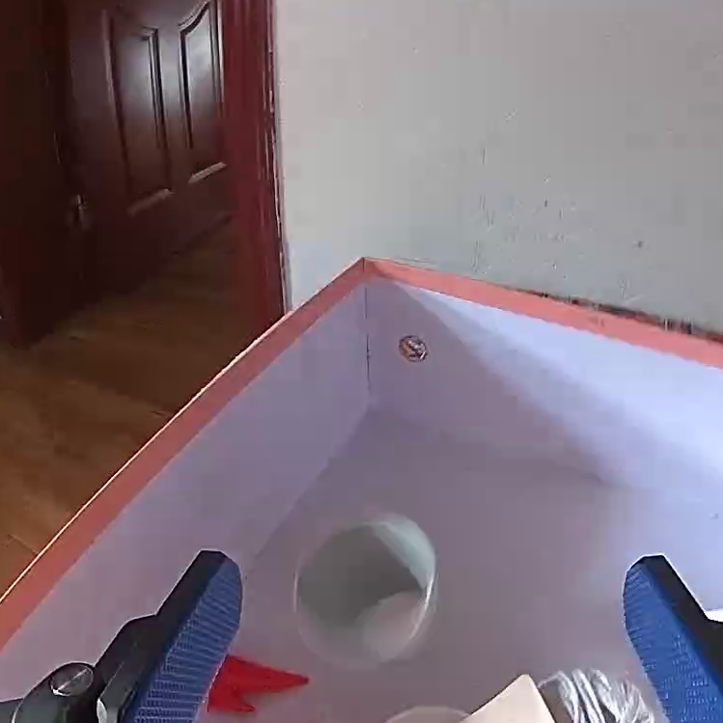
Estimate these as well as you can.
Prompt: Of the white cup at (367,603) and the dark red door at (153,65), is the white cup at (367,603) the one that isn't nearer the camera?
Response: no

Prompt: If a spotlight sweeping sideways lit the dark red door at (153,65) first and then the white cup at (367,603), which way was it moving, left or right?
Response: right

Prompt: Suppose the grey striped ball at (602,717) stays put and the dark red door at (153,65) is blown away from it. Would the dark red door at (153,65) drift to the right in the photo?
Response: no

Prompt: Which would a tape measure from the camera show a bigger reading for, the dark red door at (153,65) or the grey striped ball at (602,717)?
Response: the dark red door

Prompt: In standard image coordinates, is the x value of the grey striped ball at (602,717) less than half the image width?
Response: no

